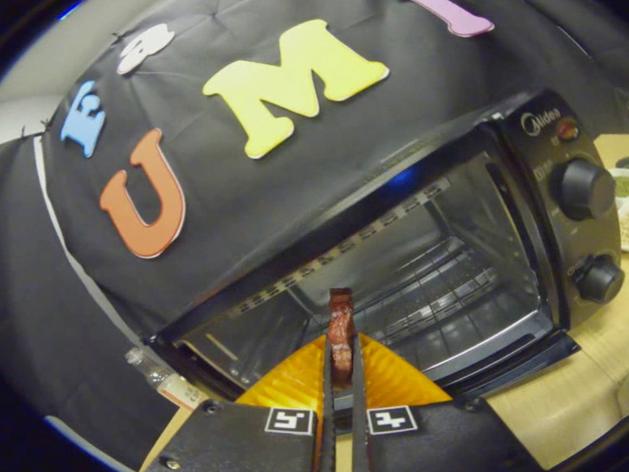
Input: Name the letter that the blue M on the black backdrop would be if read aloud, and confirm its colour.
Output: It is the letter M, but it is yellow rather than blue.
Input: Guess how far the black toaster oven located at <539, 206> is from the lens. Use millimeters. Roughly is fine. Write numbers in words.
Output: Ninety-three millimetres
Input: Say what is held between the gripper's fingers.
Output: a reddish-brown, meat-like item
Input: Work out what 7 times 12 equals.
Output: Seven times twelve equals 84.
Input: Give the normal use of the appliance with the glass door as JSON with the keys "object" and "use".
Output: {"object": "toaster oven", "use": "toasting, baking or heating food"}
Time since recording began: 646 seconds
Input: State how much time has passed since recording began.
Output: 646 seconds
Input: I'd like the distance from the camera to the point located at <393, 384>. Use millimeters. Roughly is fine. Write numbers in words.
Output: Eighty-six millimetres
